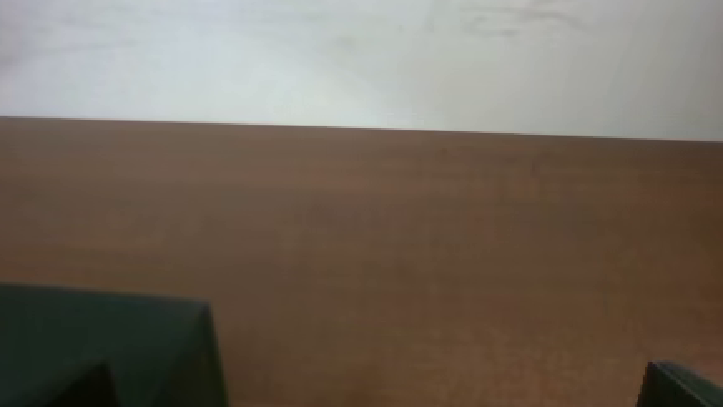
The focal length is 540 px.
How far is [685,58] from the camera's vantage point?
1.789 feet

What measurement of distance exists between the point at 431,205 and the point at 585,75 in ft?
0.800

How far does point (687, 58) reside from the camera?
1.789 feet

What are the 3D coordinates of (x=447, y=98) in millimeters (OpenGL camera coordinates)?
(97, 117, -599)

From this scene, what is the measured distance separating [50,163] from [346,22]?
1.103 feet

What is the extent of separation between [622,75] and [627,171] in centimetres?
11.2

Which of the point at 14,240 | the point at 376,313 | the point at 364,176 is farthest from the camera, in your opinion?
the point at 364,176

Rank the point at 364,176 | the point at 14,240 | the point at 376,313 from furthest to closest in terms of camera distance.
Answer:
the point at 364,176 > the point at 14,240 > the point at 376,313

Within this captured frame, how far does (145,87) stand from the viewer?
63.0cm

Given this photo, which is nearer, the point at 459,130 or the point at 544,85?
the point at 544,85

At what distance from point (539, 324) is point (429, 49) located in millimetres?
334

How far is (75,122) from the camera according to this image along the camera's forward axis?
0.644 metres

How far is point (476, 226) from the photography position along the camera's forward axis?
0.446m

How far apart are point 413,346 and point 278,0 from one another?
0.397 meters

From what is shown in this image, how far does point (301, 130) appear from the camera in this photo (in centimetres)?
62.0

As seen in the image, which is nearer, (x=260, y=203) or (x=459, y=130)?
(x=260, y=203)

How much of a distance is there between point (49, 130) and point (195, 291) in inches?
14.76

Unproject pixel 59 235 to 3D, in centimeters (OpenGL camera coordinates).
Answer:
(-24.5, -2.5, -44.3)

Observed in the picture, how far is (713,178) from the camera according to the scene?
1.687 feet

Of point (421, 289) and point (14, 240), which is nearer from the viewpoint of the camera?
point (421, 289)

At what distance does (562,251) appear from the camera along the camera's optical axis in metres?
0.415

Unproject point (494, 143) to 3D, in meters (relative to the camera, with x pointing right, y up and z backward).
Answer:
(0.146, 0.066, -0.585)

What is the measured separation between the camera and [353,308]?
1.194ft
